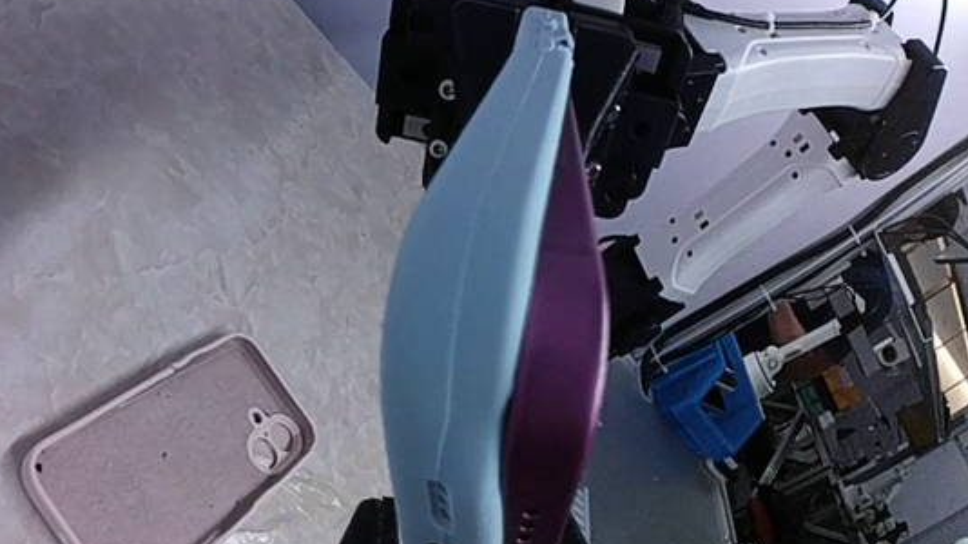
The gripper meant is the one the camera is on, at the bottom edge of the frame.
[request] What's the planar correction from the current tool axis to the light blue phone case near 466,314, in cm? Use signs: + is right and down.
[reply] (+0.0, -5.2)
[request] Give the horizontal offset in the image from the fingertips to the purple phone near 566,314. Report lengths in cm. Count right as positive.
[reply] +1.0
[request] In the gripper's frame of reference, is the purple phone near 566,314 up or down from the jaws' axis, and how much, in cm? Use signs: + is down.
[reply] -5.2
